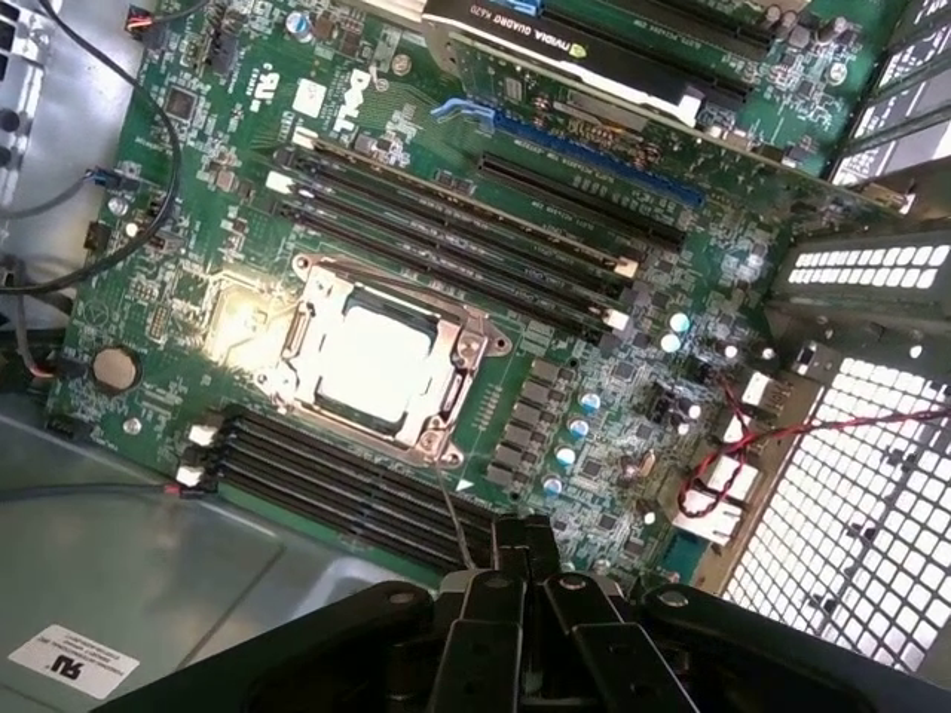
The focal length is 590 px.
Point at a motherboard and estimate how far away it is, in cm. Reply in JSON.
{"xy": [477, 274], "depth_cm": 25.2}
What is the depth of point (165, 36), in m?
0.248
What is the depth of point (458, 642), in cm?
8.4
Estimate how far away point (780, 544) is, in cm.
20.4
